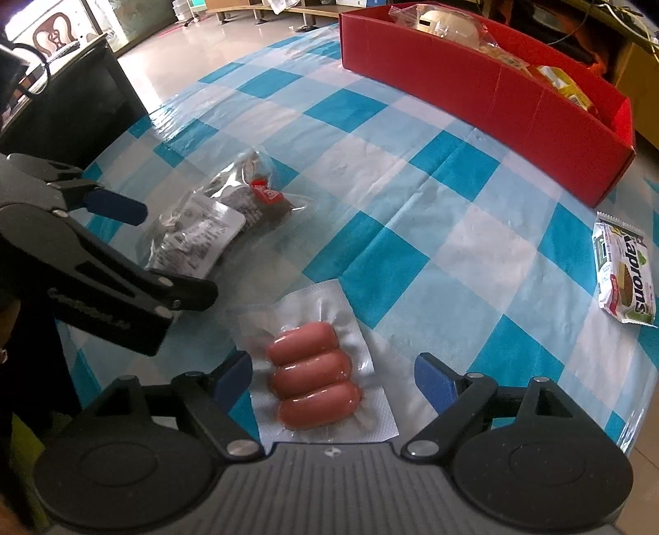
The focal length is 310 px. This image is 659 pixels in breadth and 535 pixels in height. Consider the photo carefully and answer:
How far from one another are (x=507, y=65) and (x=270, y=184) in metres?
0.20

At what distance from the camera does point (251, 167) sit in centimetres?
19.9

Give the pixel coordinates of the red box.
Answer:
(494,95)

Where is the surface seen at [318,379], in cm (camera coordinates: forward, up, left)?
(14.9, -4.7, 0.7)

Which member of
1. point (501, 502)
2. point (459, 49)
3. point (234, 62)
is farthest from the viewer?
point (234, 62)

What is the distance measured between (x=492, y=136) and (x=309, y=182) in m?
0.16

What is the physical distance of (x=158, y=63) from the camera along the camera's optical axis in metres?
1.10

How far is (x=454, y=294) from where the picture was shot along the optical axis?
0.17 metres

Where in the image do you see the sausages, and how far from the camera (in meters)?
[313, 371], 0.150 meters

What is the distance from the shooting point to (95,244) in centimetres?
10.3

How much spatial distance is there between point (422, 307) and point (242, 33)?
1.60m

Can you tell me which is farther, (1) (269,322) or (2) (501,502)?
(1) (269,322)

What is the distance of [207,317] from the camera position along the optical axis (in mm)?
180

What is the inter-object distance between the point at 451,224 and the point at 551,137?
4.51 inches

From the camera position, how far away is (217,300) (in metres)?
0.18

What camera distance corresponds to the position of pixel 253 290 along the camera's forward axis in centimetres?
18.4

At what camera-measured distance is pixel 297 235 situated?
19.4 centimetres

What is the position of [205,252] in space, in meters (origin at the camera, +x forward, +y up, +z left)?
(0.174, 0.021, 0.076)

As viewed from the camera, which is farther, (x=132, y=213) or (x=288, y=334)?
(x=132, y=213)
